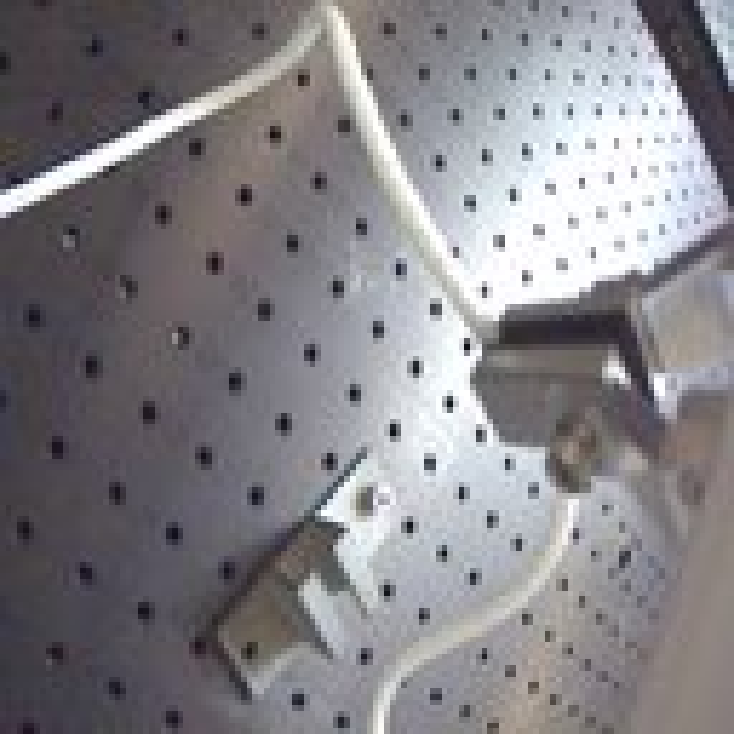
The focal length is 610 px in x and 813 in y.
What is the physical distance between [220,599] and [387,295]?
0.400 feet

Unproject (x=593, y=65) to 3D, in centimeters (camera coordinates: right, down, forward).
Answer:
(15.2, -15.8, 37.7)

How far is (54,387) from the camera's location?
18.6cm

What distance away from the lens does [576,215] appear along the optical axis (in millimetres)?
357

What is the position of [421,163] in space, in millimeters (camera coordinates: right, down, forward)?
(23, -75, 283)

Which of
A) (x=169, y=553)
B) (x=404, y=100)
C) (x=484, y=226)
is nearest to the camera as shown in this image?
(x=169, y=553)

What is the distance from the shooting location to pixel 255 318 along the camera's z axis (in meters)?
0.232

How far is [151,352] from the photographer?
0.207 metres

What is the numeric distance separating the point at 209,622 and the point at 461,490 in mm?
138

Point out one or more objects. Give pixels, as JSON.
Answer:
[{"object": "cord", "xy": [398, 180]}]

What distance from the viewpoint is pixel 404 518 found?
278mm

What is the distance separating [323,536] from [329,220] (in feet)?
0.322

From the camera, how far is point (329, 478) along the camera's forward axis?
250 mm

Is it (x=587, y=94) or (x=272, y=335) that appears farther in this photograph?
(x=587, y=94)

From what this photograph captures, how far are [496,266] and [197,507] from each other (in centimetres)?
17.9

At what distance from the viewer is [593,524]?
1.188ft

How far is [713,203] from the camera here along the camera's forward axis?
495 mm
